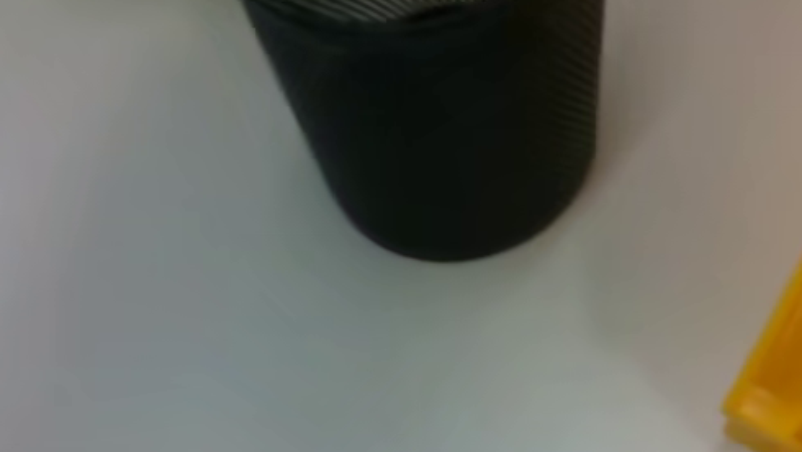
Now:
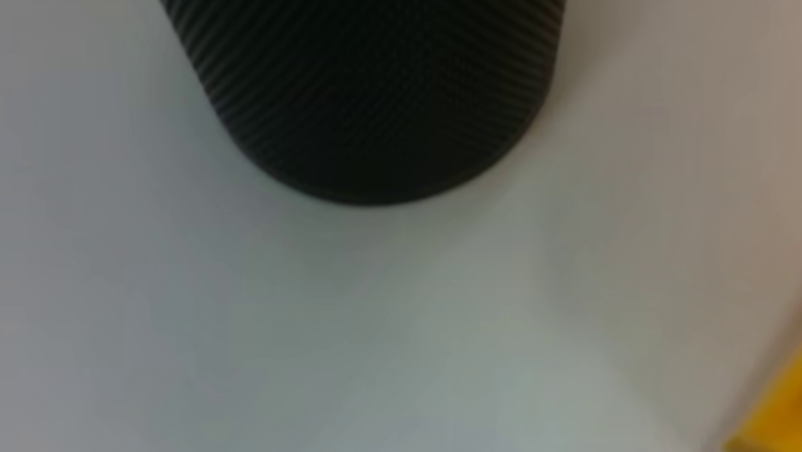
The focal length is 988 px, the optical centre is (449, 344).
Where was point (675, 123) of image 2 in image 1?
[701, 181]
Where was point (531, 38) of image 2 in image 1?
[573, 121]
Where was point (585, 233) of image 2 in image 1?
[629, 274]
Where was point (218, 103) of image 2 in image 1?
[333, 187]
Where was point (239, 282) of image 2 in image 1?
[350, 328]
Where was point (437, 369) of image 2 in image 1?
[512, 390]
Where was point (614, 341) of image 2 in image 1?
[658, 361]
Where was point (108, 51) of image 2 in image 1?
[242, 152]
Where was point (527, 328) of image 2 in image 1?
[585, 353]
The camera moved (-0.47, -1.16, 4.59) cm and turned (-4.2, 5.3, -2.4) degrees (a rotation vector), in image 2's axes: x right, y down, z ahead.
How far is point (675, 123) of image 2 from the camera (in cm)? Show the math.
Match in image 1: (701, 181)
Lens distortion: small
Corrected for the turn = (701, 181) rotated by (4.2, -5.3, 2.4) degrees = (617, 118)
Shift in x = 617 - 675 = -58 px
Pixels from centre = 617 - 449 = 168 px
Depth = (focal length * move right - pixels from centre * move ahead) / shift = (988 * (-0.47) - 168 * 4.59) / (-58) = (-464.36 - 771.12) / (-58) = -1235.48 / (-58) = 21.3 cm
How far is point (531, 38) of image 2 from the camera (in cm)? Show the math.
Match in image 1: (573, 121)
Lens distortion: small
Corrected for the turn = (573, 121) rotated by (4.2, -5.3, 2.4) degrees = (493, 49)
Shift in x = 493 - 531 = -38 px
Pixels from centre = 493 - 449 = 44 px
Depth = (focal length * move right - pixels from centre * move ahead) / shift = (988 * (-0.47) - 44 * 4.59) / (-38) = (-464.36 - 201.96) / (-38) = -666.32 / (-38) = 17.5 cm
